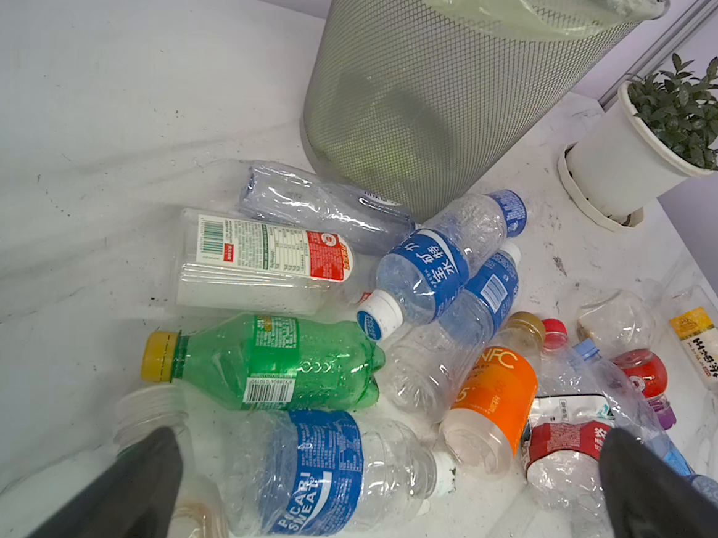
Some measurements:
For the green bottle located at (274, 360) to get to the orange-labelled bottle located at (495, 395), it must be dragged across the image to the right.
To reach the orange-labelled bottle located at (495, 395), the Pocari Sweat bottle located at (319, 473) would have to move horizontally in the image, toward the right.
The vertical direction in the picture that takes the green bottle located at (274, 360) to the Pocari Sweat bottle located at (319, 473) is down.
